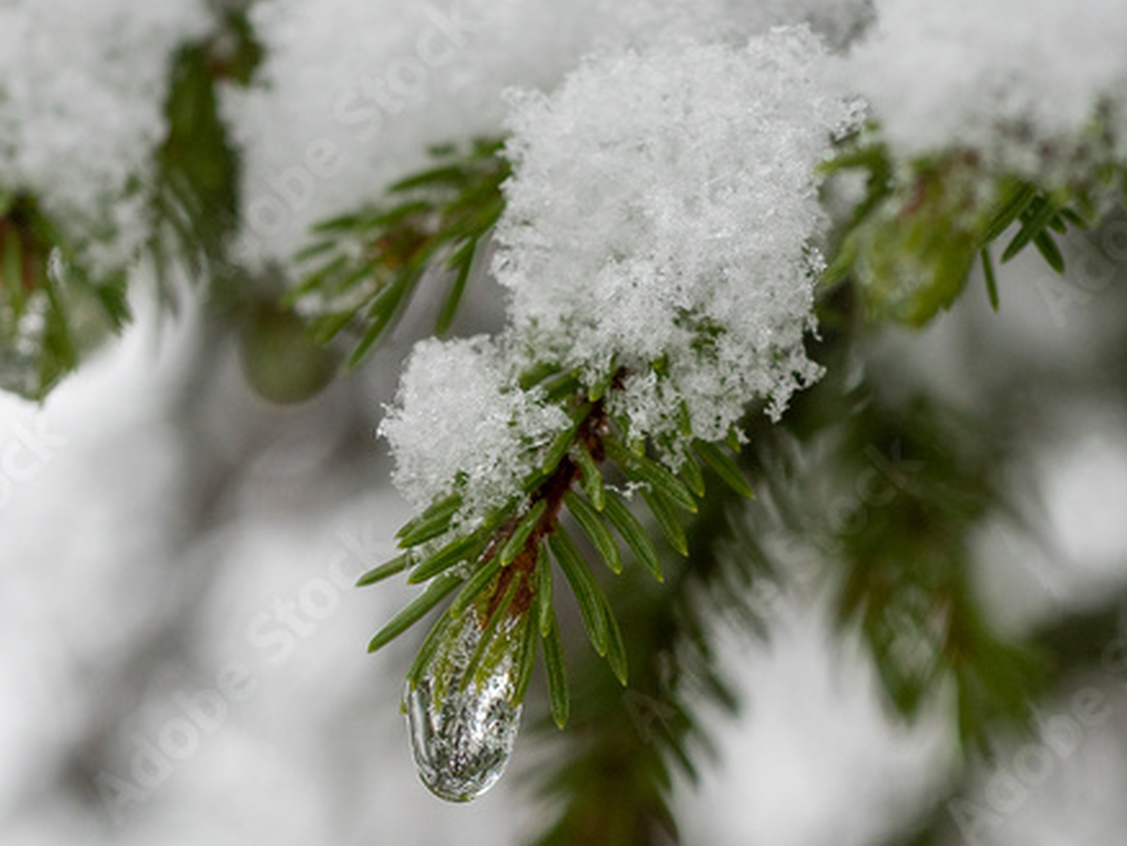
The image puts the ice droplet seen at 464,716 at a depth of 13 centimeters.
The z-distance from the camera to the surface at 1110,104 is 13 centimeters.
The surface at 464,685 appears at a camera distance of 13 centimeters.
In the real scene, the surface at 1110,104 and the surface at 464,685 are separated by 7 centimeters, point to point.
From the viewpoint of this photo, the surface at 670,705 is 18 centimeters away.
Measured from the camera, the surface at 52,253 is 16 centimeters away.
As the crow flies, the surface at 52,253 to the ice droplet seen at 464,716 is 7 centimeters.
